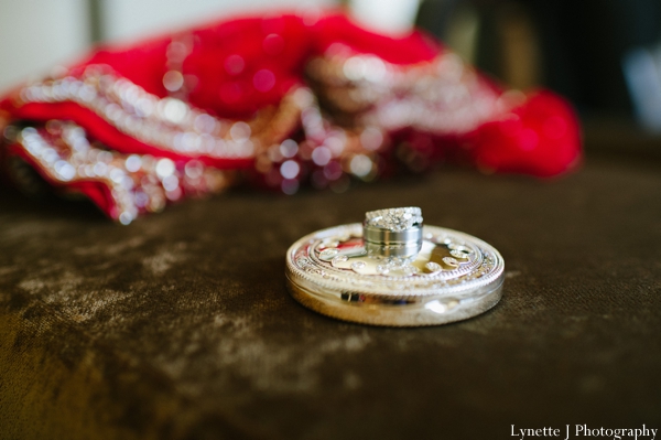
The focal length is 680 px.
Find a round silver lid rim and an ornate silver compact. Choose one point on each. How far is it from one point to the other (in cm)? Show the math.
Round silver lid rim: at (399, 293), depth ≈ 22.0 cm
Ornate silver compact: at (394, 271), depth ≈ 23.6 cm
Offset across the image ≈ 0.6 cm
Depth offset = 23.6 - 22.0 = 1.6 cm
Distance = √(offset across the image² + depth offset²) = √(0.6² + 1.6²) = 1.7 cm
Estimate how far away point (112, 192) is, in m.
0.35
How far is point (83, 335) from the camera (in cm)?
22.3
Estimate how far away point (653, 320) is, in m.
0.23
